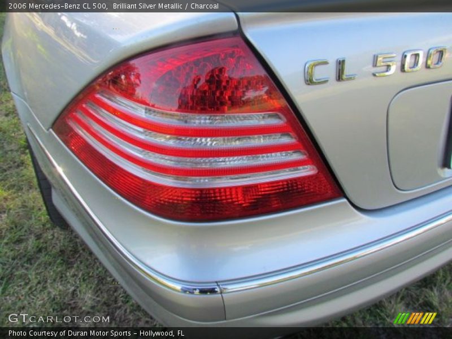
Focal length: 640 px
What's the z-distance of the clear lens section at x=194, y=179 from the camera? Give it in cm.
approximately 91.2 cm

Depth reading at the cl 500 badge at x=380, y=61? Give it in cm.
approximately 92.5 cm

Find the real distance, not the image one, between the chrome trim strip at x=124, y=251 and the clear lens section at x=194, y=179. Give it in cm.
approximately 16.9 cm

I want to know how far the red tail light lens at x=196, y=134 is from the cl 500 badge at x=380, y=61. Give it in cm.
approximately 28.8 cm

